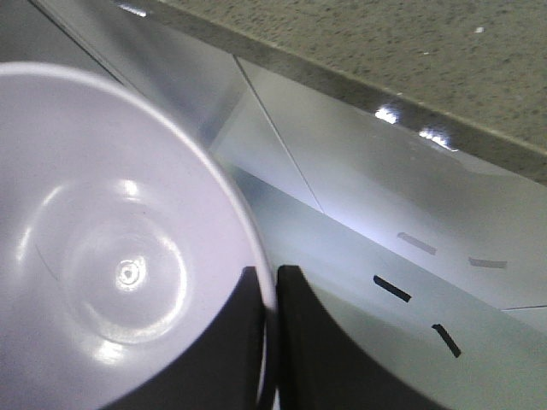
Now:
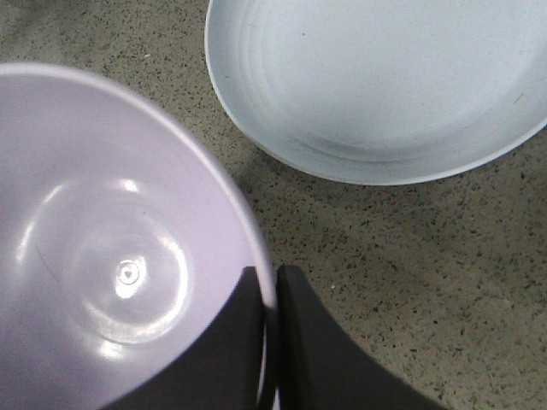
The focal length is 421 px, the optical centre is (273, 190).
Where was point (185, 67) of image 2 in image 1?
out of view
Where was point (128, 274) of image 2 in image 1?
moved
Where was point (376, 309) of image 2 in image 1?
[505, 60]
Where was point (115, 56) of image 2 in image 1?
out of view
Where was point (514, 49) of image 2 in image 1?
out of view
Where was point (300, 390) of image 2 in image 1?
on the gripper
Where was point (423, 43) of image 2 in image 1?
out of view
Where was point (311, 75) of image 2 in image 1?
out of view
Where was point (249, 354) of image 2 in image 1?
on the gripper
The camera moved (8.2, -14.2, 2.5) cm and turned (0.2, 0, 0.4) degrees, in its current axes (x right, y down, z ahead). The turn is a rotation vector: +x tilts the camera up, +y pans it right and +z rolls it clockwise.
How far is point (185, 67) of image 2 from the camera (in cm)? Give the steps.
Match in image 1: out of view, so can't triangulate
Depth ≈ 31.0 cm
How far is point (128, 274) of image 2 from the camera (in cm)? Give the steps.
Match in image 1: it moved, so can't triangulate
Depth ≈ 15.7 cm
